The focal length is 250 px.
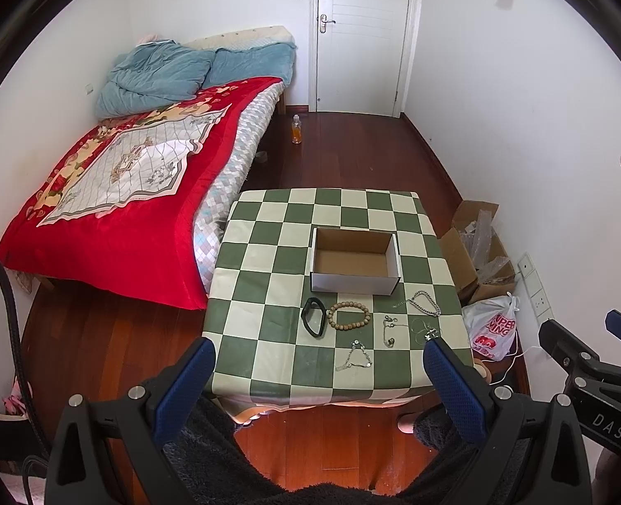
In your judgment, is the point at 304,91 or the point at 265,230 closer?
the point at 265,230

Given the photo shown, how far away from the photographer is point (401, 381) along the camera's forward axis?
411mm

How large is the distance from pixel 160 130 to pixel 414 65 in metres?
2.152

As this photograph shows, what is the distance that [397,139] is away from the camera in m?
1.934

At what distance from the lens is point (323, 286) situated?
0.520 meters

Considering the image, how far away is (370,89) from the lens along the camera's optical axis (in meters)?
2.057

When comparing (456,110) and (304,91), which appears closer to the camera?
(456,110)

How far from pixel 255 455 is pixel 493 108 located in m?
1.811

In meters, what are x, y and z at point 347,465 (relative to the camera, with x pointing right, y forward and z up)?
(0.115, 0.608, -0.697)

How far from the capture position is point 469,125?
1.140 meters

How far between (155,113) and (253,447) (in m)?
2.010

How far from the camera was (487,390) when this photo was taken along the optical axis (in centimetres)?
6.3

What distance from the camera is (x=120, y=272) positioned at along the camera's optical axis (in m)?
0.682

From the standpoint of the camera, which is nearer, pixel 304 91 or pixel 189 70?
pixel 189 70

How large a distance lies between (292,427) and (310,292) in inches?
20.68

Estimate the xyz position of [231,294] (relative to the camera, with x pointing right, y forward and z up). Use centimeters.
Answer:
(-17.4, 53.0, -9.1)

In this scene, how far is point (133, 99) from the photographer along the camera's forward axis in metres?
1.312

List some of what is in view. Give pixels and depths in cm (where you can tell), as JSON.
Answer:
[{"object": "black band", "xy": [314, 322]}, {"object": "thick silver chain", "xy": [425, 303]}, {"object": "wooden bead bracelet", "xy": [349, 314]}, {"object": "closed door", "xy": [361, 46]}, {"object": "green-and-cream checked table", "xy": [266, 298], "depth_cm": 52.7}, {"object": "empty white cardboard box", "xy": [392, 273], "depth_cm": 52.4}]
